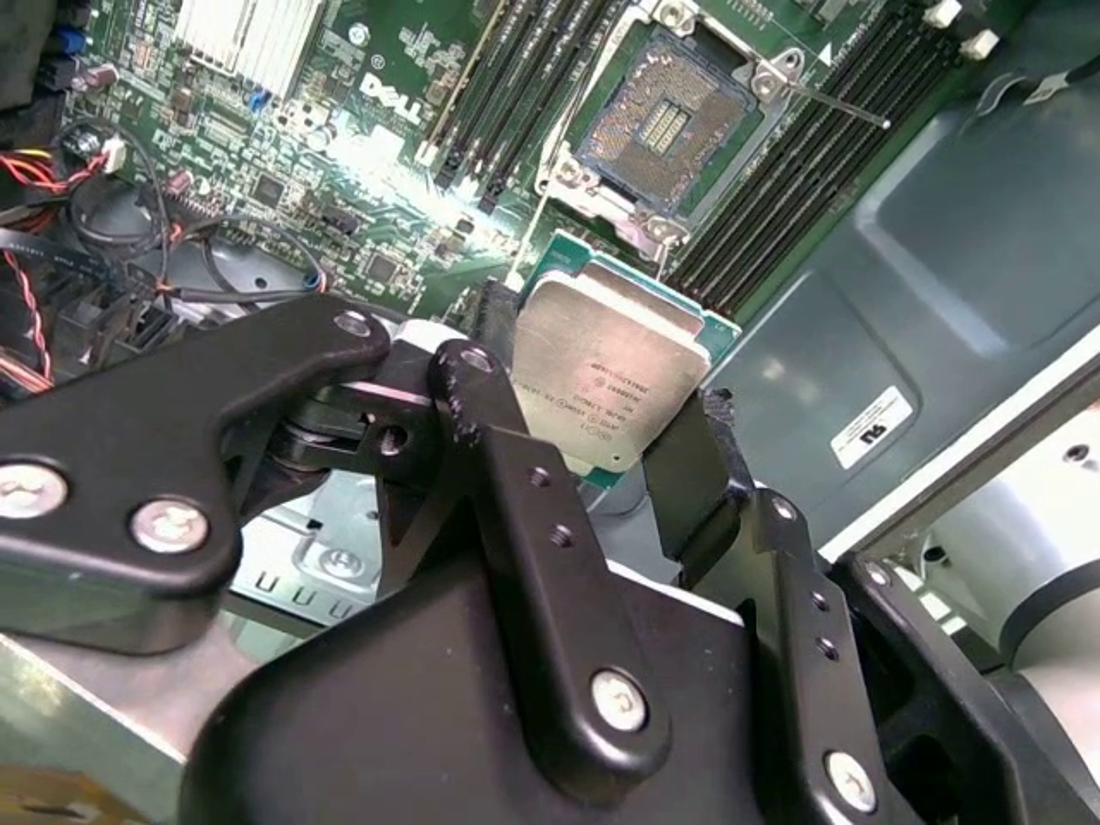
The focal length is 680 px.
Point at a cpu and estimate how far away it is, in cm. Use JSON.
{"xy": [604, 382], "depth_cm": 14.7}
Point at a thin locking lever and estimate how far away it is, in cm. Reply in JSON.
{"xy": [841, 107], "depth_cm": 27.4}
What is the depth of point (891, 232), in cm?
27.4
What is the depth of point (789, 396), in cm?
28.1
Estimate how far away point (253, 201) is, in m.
0.301
